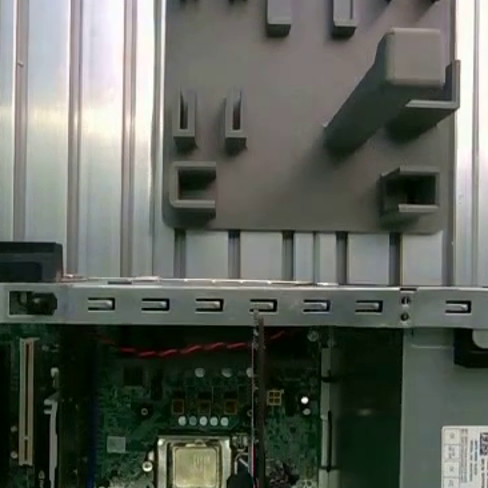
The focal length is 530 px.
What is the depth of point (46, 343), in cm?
36.4
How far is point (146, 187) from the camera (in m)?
0.385
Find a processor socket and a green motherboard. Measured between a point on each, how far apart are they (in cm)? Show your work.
Processor socket: at (192, 464), depth ≈ 36.7 cm
Green motherboard: at (110, 438), depth ≈ 37.1 cm
Offset across the image ≈ 6.1 cm
Depth offset = 37.1 − 36.7 = 0.4 cm
Total distance = √(offset across the image² + depth offset²) = √(6.1² + 0.4²) = 6.1 cm
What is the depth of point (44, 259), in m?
0.244
